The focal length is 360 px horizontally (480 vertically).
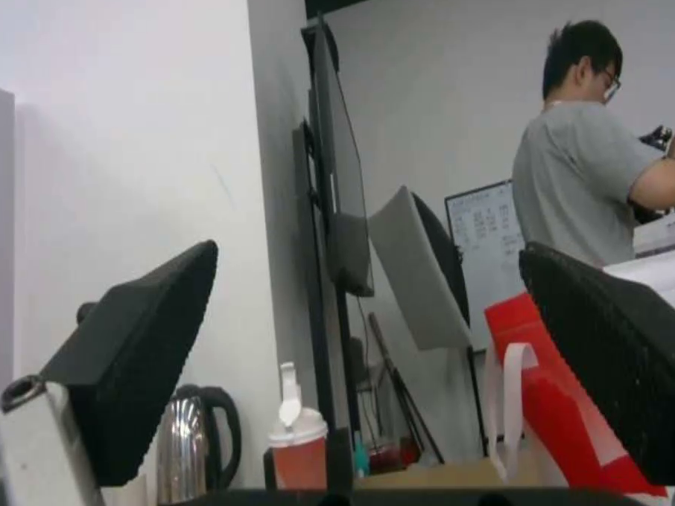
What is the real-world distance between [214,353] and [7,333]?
0.663 m

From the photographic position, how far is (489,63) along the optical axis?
3266 millimetres

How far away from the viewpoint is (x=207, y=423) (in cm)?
89.6

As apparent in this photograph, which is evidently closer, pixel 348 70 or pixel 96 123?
pixel 96 123

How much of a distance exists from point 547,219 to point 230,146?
38.46 inches

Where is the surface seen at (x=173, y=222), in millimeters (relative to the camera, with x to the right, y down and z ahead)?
(-483, -68, 1064)

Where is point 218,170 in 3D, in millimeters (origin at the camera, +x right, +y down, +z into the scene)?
(-349, -182, 1058)

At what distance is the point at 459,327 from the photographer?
5.918 feet

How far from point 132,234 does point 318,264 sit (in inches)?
22.12

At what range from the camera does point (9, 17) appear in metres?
1.233

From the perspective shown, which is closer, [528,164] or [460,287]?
[528,164]

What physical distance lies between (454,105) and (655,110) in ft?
5.197

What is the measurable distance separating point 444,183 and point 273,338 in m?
2.586

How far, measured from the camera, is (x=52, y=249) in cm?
111.9

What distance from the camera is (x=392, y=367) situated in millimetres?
2793

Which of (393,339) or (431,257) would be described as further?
(393,339)

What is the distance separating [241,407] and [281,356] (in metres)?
0.149

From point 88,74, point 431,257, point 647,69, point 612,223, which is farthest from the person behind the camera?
point 647,69

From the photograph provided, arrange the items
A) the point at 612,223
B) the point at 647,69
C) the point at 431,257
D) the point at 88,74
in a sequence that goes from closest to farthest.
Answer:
the point at 612,223 → the point at 88,74 → the point at 431,257 → the point at 647,69

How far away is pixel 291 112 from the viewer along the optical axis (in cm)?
142.8

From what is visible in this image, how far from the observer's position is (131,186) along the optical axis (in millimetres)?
1098

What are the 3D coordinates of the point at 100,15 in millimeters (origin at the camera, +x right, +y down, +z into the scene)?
(-782, -590, 1181)

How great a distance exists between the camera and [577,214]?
1048 mm
